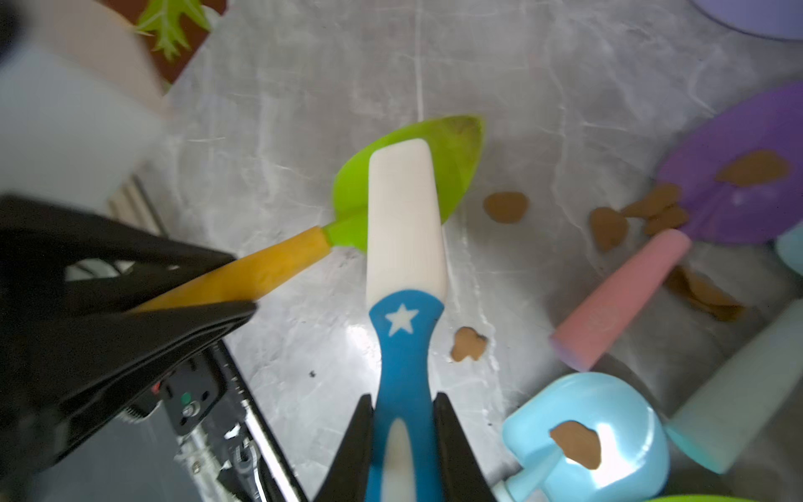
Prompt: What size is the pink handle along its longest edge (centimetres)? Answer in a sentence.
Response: At full length, the pink handle measures close to 10.5 centimetres.

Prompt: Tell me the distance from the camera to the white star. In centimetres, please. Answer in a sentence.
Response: The depth of the white star is 10.1 centimetres.

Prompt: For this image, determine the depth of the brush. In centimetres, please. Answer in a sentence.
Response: The distance from the camera to the brush comes out to 12.5 centimetres.

